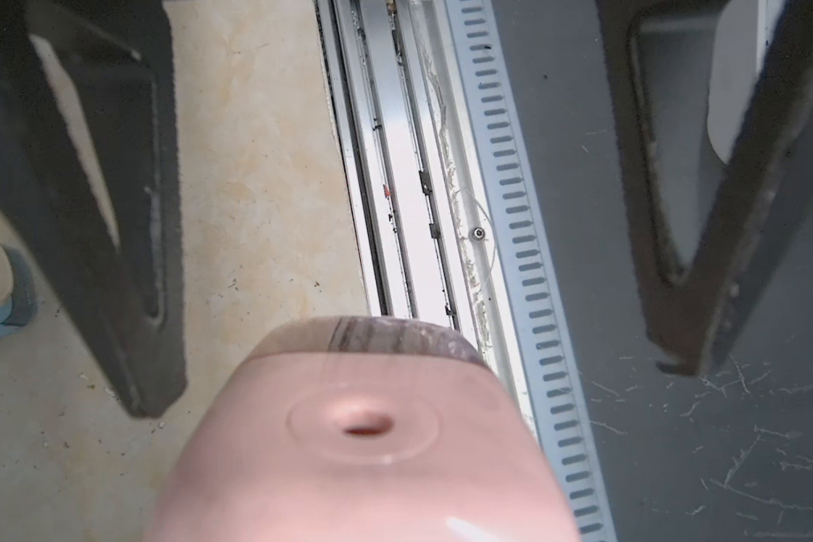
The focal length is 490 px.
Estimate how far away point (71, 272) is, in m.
0.07
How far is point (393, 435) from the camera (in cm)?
6.0
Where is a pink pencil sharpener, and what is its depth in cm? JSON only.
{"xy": [354, 514], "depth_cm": 5.1}
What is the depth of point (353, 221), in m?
0.37
